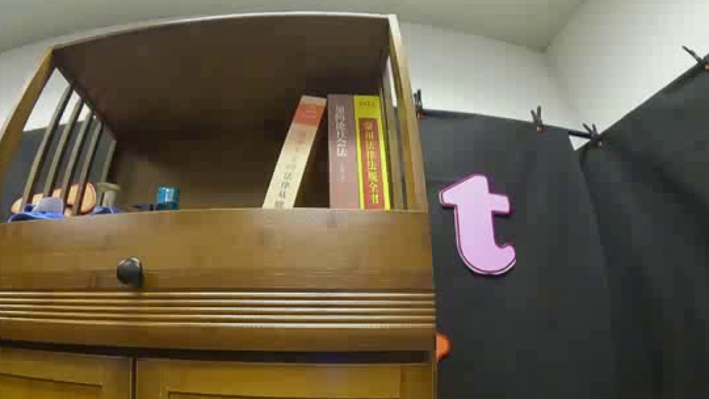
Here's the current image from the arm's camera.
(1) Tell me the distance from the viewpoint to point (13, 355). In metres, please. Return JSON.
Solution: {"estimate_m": 0.317}
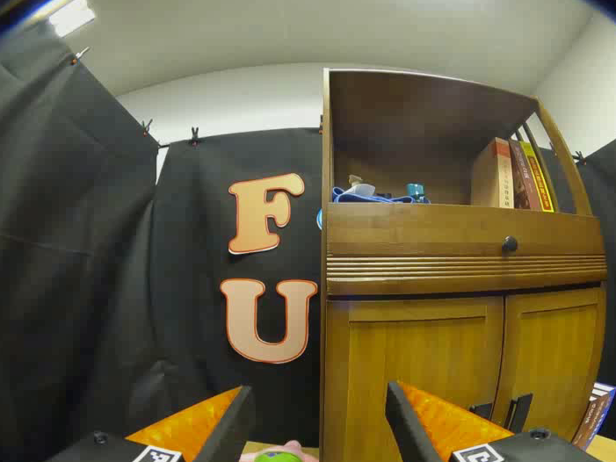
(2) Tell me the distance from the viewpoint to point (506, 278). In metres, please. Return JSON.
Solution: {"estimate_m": 0.322}
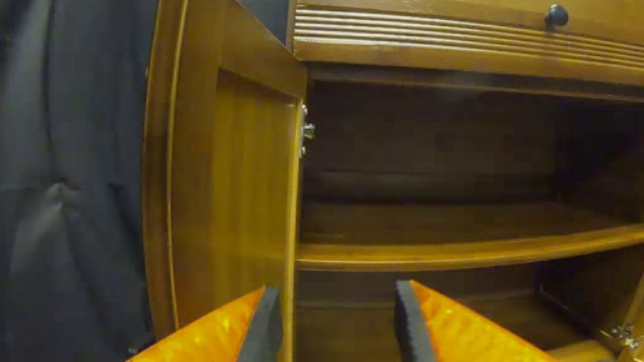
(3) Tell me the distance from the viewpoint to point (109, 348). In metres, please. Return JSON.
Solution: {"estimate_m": 0.879}
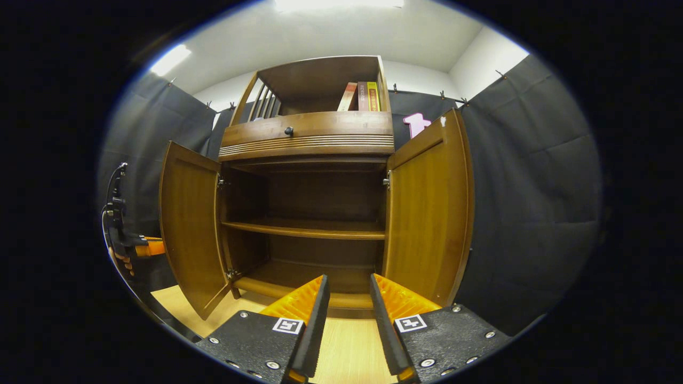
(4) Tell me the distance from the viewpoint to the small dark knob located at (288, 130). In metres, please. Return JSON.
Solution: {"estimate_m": 0.451}
